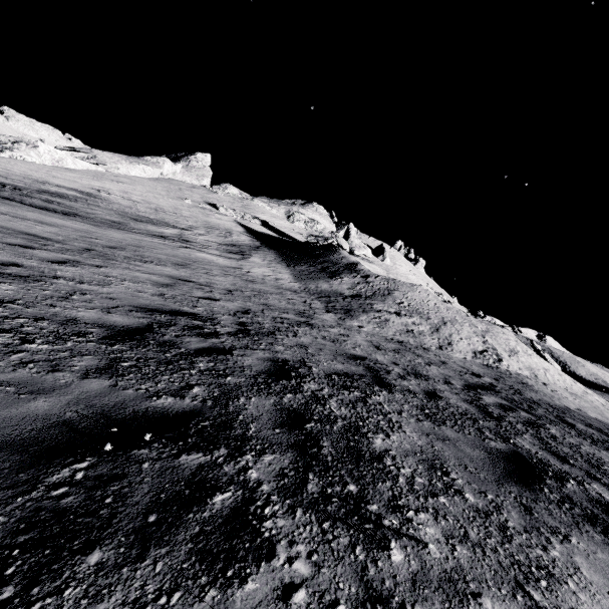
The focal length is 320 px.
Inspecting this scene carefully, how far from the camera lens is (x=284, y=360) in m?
5.15

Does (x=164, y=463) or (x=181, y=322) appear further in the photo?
(x=181, y=322)

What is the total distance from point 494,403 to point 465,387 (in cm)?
98

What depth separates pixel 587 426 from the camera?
7.76 metres

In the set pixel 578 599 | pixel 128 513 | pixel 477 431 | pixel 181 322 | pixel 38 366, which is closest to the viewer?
pixel 128 513

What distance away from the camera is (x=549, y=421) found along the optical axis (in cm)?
692

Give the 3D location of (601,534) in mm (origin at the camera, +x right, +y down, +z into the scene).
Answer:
(2526, 1951, 2679)

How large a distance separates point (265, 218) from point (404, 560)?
44.7m

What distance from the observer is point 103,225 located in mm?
15392

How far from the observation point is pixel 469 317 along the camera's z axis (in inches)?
917

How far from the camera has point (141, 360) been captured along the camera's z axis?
367 centimetres

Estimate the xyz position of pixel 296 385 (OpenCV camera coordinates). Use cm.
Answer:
(-10, 104, 412)

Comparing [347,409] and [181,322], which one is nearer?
[347,409]

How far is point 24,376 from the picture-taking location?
8.86 feet

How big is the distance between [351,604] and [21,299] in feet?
16.9

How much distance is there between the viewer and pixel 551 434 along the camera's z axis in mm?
5751

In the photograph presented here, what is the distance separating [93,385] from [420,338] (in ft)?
45.0

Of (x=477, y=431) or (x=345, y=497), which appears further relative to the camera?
(x=477, y=431)

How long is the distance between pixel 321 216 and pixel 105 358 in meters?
54.1

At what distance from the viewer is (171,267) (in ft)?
36.5

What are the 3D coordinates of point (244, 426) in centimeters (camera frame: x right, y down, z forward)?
(-51, 105, 277)

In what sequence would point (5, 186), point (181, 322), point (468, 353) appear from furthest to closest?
point (5, 186)
point (468, 353)
point (181, 322)

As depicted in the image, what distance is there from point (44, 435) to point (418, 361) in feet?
30.9
